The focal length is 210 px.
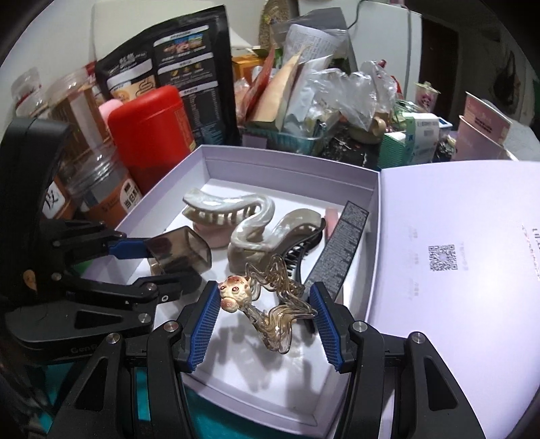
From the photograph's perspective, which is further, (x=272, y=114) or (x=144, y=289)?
(x=272, y=114)

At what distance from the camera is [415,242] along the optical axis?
10.9cm

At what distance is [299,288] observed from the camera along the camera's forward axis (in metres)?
0.120

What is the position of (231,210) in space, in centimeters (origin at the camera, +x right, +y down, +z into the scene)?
(-2.8, -1.7, 17.0)

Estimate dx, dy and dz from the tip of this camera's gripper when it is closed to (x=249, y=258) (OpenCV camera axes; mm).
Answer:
(-15, -13, 43)

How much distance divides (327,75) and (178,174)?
0.740 feet

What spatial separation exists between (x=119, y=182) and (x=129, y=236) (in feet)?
0.215

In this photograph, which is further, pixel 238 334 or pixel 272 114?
pixel 272 114

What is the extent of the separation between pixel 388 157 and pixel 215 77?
281 mm

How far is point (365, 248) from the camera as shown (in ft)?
0.568

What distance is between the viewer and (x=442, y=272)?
0.279ft

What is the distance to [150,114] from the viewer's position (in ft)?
0.575

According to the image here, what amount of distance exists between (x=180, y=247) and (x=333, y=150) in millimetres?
308

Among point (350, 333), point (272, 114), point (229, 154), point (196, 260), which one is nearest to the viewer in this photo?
point (350, 333)

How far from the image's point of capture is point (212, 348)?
0.477ft

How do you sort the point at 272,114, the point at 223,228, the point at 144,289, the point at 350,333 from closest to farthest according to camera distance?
the point at 350,333, the point at 144,289, the point at 223,228, the point at 272,114

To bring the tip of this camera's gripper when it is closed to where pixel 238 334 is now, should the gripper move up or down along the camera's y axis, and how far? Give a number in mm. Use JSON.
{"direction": "down", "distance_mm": 48}

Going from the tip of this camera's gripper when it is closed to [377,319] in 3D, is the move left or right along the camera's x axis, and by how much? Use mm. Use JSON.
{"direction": "right", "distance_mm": 59}

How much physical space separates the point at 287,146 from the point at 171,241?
0.769ft

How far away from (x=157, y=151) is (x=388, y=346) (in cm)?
26.7

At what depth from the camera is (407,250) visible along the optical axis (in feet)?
0.358

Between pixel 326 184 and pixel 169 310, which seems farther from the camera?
pixel 326 184

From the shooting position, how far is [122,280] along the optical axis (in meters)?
0.181

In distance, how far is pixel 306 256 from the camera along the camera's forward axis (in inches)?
7.61

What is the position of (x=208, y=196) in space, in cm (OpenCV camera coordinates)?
(-4.8, -2.8, 17.0)

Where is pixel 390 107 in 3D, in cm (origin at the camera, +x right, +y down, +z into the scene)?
(22.1, -21.7, 27.1)

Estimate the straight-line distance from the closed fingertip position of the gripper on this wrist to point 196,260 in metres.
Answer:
0.060
